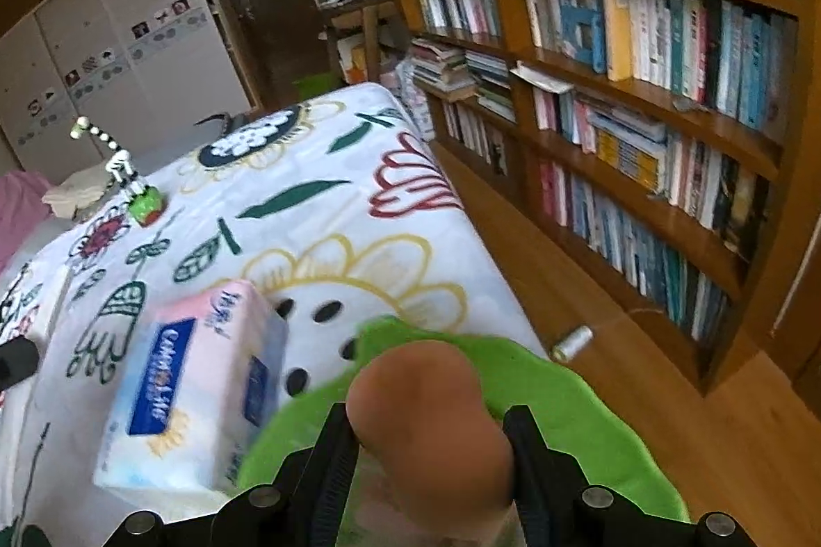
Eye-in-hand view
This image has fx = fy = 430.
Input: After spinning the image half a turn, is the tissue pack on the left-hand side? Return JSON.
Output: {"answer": "no"}
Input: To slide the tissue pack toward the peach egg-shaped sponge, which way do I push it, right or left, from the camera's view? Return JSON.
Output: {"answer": "right"}
